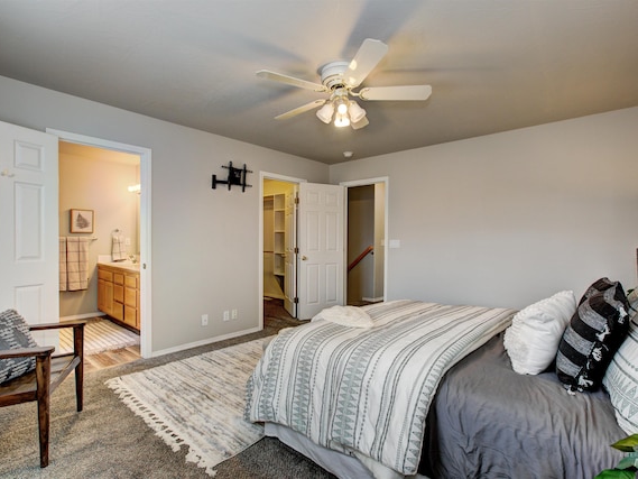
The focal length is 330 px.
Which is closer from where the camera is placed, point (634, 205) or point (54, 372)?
point (54, 372)

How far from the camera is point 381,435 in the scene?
4.79ft

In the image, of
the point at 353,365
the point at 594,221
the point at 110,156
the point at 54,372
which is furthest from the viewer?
the point at 110,156

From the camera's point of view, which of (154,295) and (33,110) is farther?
(154,295)

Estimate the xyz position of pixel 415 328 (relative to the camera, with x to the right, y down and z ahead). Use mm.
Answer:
(599, 553, 2061)

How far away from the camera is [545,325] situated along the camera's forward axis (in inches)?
60.5

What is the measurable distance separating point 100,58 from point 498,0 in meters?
2.49

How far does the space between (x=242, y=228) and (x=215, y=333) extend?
132 cm

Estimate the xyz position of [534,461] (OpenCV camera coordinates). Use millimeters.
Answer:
(791, 817, 1222)

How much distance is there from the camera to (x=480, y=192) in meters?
3.93

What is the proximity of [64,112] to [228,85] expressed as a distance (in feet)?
4.93

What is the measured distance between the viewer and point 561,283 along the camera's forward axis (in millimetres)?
3429

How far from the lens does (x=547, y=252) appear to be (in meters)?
3.50

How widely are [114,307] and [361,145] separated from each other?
4000mm

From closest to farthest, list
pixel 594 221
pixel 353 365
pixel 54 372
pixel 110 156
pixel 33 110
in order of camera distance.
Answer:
1. pixel 353 365
2. pixel 54 372
3. pixel 33 110
4. pixel 594 221
5. pixel 110 156

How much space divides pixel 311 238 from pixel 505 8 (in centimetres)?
359

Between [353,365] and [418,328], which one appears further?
[418,328]

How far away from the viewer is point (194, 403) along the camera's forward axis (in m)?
2.42

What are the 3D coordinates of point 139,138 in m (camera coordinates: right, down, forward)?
(-1.81, -1.01, 3.29)

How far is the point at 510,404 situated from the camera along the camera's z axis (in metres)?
1.33

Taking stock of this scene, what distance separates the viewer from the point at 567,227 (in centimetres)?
338

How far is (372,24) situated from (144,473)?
8.89 ft

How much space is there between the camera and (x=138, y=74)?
246 cm
